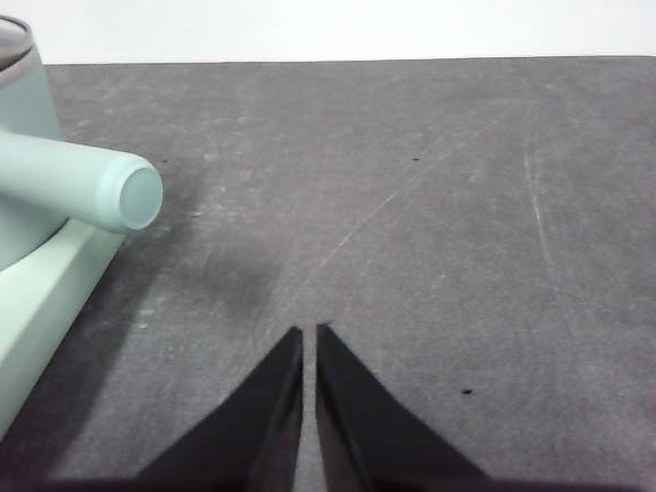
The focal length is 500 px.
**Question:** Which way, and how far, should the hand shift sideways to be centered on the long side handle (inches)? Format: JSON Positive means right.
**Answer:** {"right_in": -3.8}

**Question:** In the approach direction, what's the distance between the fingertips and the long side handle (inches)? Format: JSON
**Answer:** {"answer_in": 3.2}

